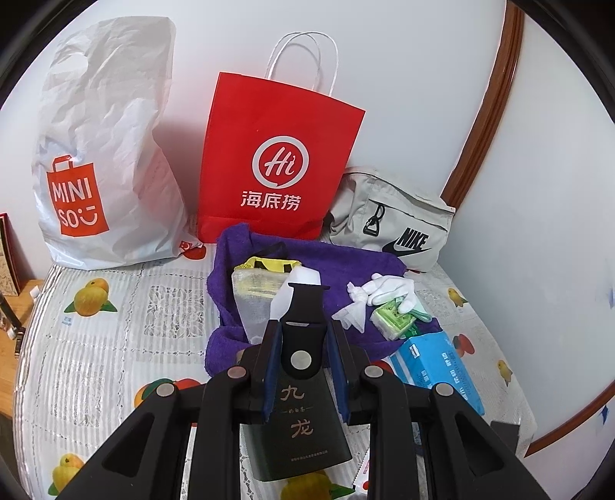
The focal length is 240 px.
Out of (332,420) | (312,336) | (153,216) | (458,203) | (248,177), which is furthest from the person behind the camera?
(458,203)

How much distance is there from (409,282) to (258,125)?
0.341m

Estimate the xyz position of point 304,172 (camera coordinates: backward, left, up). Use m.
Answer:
(-0.346, -0.002, 0.147)

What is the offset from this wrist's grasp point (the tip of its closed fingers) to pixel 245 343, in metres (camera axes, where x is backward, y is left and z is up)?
(-0.091, 0.057, -0.041)

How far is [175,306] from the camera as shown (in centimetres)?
27.2

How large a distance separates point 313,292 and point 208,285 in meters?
0.183

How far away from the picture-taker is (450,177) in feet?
2.066

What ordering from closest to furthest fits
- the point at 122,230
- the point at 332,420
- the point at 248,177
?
the point at 332,420
the point at 122,230
the point at 248,177

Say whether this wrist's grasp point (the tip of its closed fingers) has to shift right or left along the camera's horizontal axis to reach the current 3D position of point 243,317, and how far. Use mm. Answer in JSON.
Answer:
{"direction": "left", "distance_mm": 69}

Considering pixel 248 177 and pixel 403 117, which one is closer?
pixel 248 177

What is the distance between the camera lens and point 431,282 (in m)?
0.531

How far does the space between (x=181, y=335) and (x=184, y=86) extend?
0.386m

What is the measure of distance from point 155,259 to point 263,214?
0.185 meters

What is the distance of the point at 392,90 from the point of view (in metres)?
0.390

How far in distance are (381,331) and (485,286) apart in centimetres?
50.9

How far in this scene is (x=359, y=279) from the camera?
1.403 feet

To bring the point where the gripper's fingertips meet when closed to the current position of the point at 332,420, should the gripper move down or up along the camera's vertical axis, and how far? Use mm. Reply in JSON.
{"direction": "down", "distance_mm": 95}

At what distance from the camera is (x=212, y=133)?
26.1 cm

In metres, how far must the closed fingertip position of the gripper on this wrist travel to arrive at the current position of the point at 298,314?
0.009

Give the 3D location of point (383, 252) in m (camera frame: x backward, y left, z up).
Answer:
(-0.464, -0.164, 0.030)

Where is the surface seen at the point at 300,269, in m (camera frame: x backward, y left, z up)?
(-0.249, 0.003, -0.002)

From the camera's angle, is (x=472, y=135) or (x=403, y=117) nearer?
(x=403, y=117)

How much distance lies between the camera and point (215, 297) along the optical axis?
0.844 feet

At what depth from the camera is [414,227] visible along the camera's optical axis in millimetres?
460

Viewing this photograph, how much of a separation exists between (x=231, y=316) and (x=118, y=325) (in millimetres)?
149

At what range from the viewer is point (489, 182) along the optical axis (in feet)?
1.764

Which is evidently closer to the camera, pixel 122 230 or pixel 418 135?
pixel 122 230
